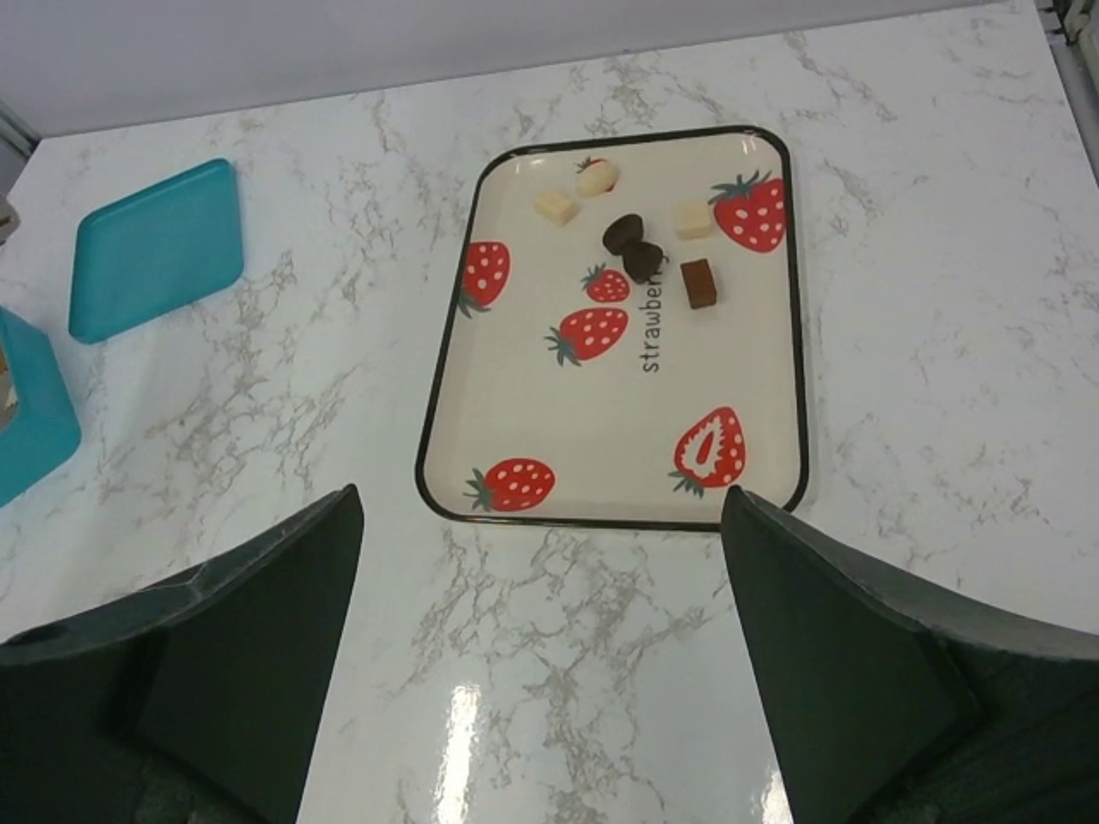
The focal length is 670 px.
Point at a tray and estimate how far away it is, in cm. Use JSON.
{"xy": [627, 428], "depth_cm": 47.3}
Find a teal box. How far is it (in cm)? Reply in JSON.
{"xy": [40, 438], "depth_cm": 56.1}
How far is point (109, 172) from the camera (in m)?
0.778
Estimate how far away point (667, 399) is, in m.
0.476
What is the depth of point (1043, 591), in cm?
37.2
